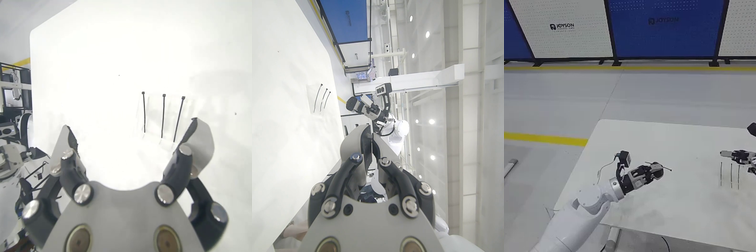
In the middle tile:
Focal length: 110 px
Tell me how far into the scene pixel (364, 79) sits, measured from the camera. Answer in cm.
The camera is 379.9 centimeters from pixel (364, 79).
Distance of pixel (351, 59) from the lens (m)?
3.236 meters.
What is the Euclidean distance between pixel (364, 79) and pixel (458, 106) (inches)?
Close to 110.5 inches.
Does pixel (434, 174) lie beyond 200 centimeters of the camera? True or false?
true
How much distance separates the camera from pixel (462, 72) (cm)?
I'd say 231.9 centimeters.
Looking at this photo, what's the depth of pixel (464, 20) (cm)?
221.0 centimeters from the camera.
